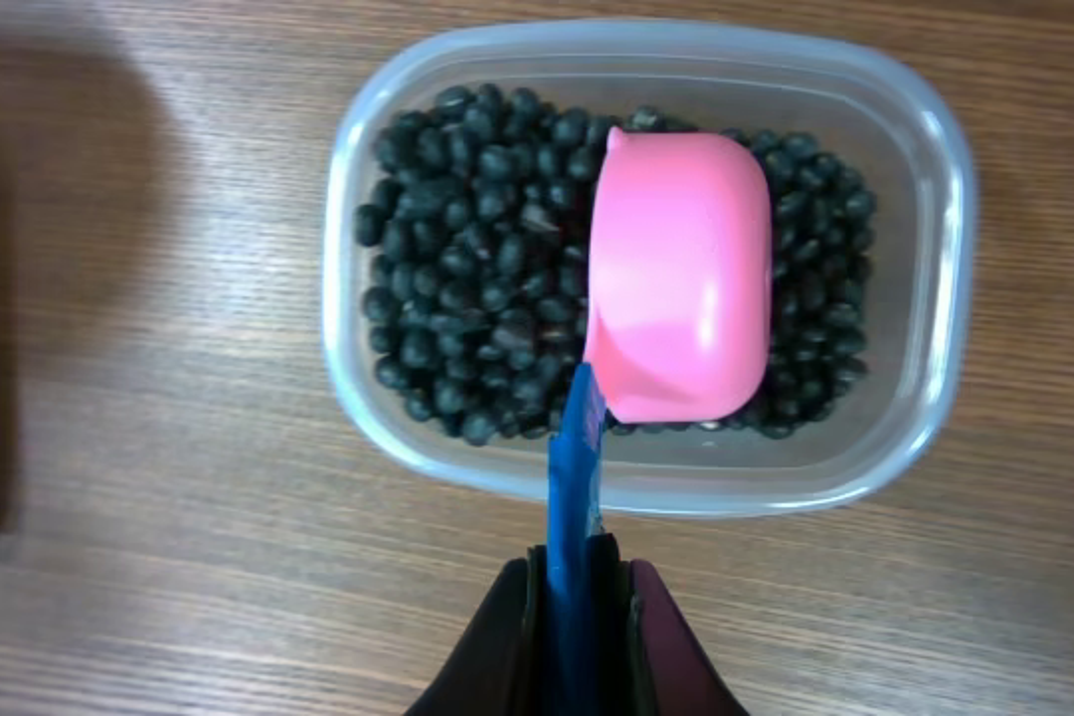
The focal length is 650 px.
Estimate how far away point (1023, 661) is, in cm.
22.8
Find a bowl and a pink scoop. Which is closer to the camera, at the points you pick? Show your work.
Bowl: pixel (724, 76), depth: about 16.0 cm
Pink scoop: pixel (681, 221), depth: about 13.9 cm
Depths: 13.9 < 16.0
Closer: pink scoop
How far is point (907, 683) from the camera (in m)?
0.232
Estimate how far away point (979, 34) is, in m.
0.216
